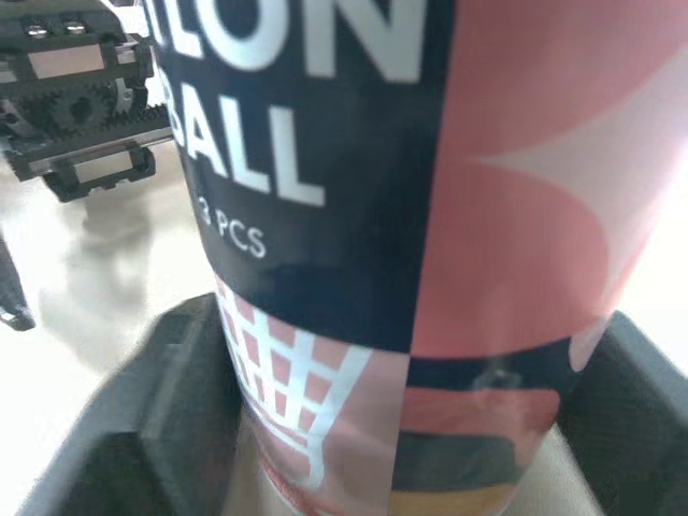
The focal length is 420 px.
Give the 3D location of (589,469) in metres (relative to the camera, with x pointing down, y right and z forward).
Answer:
(0.034, 0.040, 0.068)

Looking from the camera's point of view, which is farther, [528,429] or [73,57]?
[73,57]

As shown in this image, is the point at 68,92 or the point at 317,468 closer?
the point at 317,468

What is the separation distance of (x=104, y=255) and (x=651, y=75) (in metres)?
0.153

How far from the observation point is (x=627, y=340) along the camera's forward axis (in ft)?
0.212

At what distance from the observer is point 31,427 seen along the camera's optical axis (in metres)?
0.093

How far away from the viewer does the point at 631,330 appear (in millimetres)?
66

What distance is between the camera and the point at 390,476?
6.0cm

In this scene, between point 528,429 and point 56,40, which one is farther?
point 56,40

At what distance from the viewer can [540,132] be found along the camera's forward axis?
0.039 metres

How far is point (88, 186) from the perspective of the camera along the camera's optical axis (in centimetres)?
14.5

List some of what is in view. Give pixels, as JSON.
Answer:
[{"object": "tube", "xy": [376, 194]}]

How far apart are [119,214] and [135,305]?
0.055 metres

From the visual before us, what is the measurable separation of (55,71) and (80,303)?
0.067 meters

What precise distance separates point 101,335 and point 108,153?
6.4cm

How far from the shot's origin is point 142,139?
148 millimetres

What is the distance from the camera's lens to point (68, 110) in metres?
0.128

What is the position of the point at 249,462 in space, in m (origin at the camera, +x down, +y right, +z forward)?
(0.040, -0.018, 0.082)
